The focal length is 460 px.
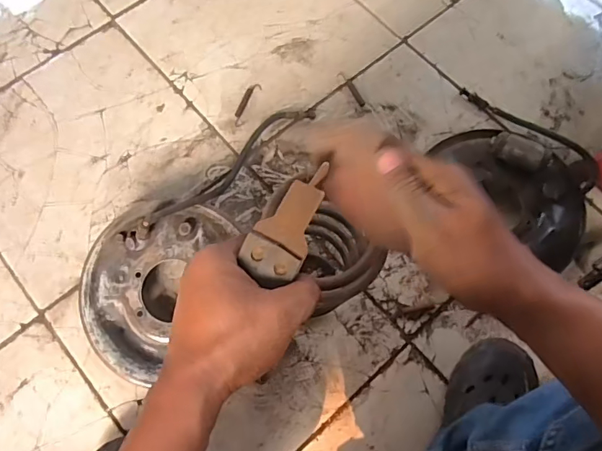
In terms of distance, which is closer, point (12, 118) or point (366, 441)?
point (366, 441)

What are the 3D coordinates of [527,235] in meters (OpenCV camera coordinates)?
(0.350, 0.016, 0.721)

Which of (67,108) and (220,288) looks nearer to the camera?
(220,288)

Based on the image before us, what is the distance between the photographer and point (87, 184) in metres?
0.77

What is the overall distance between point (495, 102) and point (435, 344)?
1.526 ft

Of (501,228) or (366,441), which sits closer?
(501,228)

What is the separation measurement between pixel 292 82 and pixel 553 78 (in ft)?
1.60

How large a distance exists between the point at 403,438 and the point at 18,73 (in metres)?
0.90

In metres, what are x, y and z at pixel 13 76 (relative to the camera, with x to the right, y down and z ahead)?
(-0.527, -0.273, 0.826)

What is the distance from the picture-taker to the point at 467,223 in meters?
0.26

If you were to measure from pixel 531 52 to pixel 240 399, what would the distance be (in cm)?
80.8

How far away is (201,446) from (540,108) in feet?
2.78

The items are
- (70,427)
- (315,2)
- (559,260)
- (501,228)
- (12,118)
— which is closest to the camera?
(501,228)

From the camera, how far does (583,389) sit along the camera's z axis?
0.26 meters

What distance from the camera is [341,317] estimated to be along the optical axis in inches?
28.31

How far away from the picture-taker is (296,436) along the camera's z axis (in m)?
0.66

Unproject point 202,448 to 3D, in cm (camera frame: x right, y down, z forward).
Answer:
(-5.5, 12.4, 25.3)

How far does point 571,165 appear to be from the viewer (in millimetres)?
798

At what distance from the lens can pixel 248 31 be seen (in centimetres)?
86.9

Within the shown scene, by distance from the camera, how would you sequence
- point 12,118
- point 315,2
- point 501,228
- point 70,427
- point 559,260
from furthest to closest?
point 315,2
point 12,118
point 559,260
point 70,427
point 501,228

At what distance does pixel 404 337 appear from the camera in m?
0.72

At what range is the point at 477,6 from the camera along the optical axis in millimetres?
904

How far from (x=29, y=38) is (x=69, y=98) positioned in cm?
15.6
